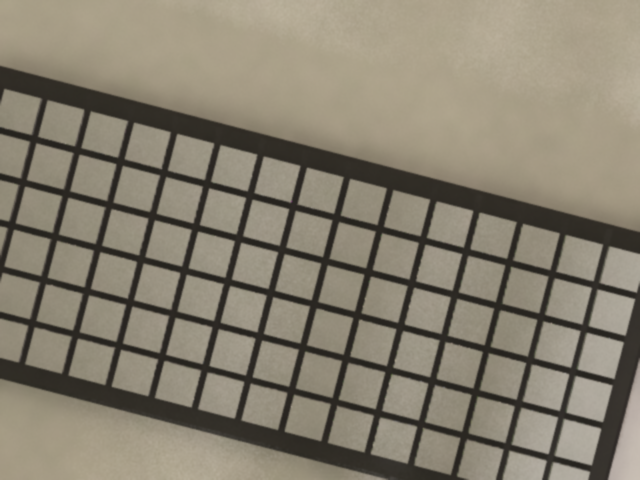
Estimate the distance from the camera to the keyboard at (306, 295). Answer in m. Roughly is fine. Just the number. 0.59
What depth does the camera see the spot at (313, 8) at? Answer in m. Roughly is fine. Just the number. 0.61
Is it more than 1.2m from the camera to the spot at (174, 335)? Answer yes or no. No.
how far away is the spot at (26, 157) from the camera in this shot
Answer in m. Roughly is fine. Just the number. 0.60
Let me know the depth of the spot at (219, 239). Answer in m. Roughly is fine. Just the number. 0.59
